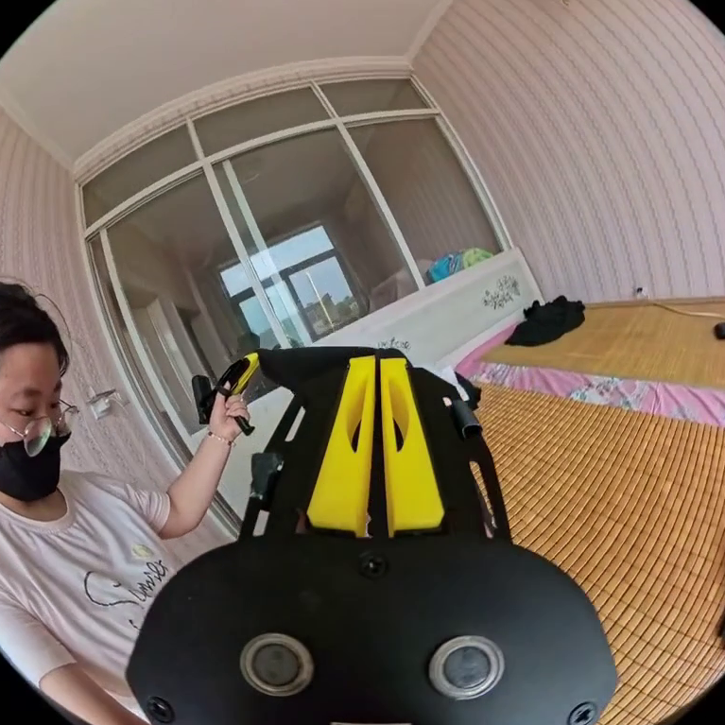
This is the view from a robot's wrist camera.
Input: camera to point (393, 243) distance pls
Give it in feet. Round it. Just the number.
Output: 5
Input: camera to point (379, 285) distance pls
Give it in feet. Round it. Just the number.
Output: 5
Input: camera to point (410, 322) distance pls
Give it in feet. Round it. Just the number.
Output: 5
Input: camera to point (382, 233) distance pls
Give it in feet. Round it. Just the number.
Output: 5
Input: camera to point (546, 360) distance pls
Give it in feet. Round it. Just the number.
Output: 4
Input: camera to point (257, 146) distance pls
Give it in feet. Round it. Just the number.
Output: 4
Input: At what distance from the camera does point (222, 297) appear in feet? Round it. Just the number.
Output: 5
